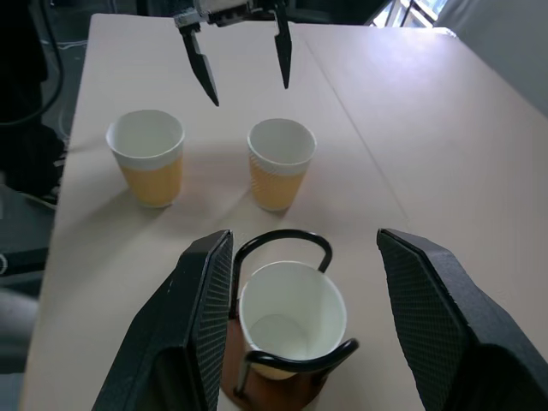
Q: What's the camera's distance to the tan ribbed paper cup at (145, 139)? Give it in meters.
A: 0.354 meters.
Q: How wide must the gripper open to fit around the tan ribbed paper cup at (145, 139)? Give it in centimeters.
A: 6.6 centimeters.
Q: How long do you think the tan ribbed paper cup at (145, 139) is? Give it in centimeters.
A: 10.0 centimeters.
